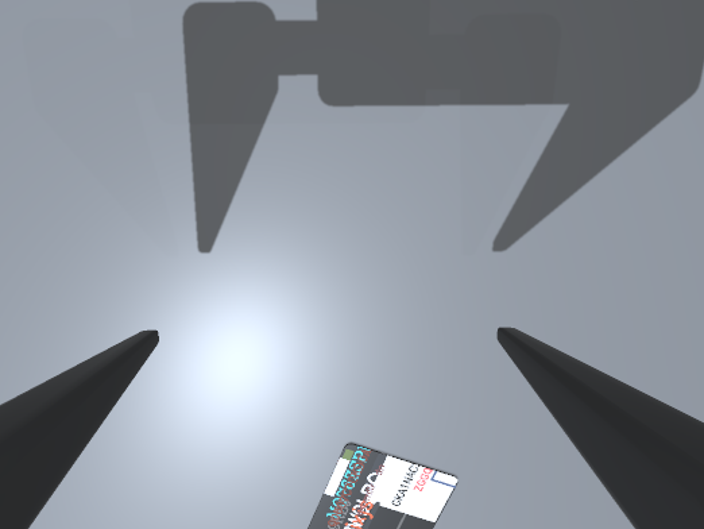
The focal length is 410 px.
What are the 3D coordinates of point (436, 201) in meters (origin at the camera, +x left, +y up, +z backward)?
(-0.031, 0.023, -0.152)

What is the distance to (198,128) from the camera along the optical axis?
0.139m

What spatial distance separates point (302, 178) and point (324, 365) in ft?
0.251

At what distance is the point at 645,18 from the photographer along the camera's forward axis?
0.138m

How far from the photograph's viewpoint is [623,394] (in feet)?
0.291

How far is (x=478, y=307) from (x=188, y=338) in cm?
11.7

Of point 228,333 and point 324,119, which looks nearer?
point 324,119

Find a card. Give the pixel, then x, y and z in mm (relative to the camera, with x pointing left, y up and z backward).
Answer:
(374, 512), at (-10, -112, -192)

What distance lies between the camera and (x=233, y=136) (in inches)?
5.54

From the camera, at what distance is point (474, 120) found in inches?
5.68

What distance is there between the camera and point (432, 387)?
0.575 feet

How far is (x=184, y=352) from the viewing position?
6.47 inches

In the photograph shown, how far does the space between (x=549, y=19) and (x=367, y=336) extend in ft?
0.425

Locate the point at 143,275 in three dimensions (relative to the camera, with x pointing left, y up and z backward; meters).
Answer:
(0.082, -0.004, -0.154)

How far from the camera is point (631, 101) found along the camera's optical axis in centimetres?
14.6

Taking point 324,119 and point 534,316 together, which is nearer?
point 324,119

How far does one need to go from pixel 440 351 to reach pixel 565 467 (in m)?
0.082
